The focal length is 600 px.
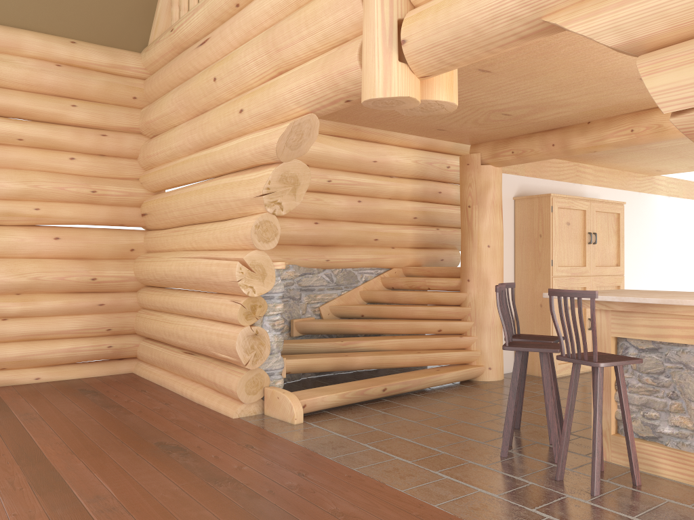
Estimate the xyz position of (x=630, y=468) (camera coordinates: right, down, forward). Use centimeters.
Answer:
(191, 140, 405)

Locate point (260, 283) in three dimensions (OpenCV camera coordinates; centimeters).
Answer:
(-85, 23, 588)

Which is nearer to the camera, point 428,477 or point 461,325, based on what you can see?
point 428,477

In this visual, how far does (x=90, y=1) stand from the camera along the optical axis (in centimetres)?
759

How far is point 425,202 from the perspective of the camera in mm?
9015

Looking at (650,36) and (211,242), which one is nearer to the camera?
(650,36)

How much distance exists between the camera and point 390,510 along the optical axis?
11.9ft

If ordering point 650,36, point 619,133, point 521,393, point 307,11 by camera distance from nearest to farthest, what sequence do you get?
point 650,36
point 307,11
point 521,393
point 619,133

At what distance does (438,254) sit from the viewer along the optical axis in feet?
29.7

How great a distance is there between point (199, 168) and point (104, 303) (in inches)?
102

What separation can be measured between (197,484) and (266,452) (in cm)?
78

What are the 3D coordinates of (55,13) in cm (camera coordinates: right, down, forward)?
(-363, -307, 750)

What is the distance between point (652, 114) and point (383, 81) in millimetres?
3396

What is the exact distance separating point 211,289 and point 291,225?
61.1 inches

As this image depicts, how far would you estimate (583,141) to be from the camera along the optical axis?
6.54 metres

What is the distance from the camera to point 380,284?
27.9 feet

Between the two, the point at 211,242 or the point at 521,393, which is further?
the point at 211,242

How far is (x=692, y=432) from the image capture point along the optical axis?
13.5 ft

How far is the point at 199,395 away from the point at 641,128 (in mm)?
5317

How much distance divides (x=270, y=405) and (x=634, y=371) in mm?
3256

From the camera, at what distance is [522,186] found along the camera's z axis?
8400 millimetres

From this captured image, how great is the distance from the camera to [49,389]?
7099 millimetres

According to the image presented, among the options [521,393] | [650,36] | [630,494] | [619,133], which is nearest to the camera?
[650,36]
